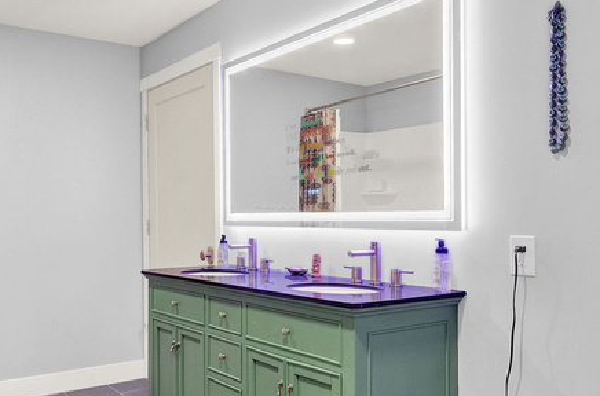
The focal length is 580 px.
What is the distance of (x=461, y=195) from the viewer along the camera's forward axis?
2.26 m

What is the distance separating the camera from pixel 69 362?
13.0ft

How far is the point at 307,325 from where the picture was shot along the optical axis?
81.7 inches

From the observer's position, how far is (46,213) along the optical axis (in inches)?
154

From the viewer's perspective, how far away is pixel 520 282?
6.84ft

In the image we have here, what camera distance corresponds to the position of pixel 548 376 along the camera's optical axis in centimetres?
200

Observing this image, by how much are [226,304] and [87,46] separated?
2640 millimetres

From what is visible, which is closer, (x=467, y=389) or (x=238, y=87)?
(x=467, y=389)

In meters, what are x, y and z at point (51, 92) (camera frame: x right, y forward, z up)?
(-1.78, 3.97, 0.75)

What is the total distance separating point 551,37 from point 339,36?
99 centimetres

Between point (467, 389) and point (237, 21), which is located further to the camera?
point (237, 21)

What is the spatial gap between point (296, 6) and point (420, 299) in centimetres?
167

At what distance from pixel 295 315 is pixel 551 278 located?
2.81 feet

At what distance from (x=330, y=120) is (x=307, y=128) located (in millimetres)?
174

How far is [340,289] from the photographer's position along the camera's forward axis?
7.87ft

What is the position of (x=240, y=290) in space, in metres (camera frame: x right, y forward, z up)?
(-0.26, 2.39, -0.39)

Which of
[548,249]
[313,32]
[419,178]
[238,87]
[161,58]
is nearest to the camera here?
[548,249]

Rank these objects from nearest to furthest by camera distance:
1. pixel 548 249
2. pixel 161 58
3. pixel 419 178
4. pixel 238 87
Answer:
pixel 548 249 < pixel 419 178 < pixel 238 87 < pixel 161 58

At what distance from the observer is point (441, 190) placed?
7.67 ft

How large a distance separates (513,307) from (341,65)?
131cm

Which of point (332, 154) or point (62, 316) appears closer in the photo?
point (332, 154)

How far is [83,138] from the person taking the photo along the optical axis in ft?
13.6

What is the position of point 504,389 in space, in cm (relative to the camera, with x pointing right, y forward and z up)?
(70, 211, -68)
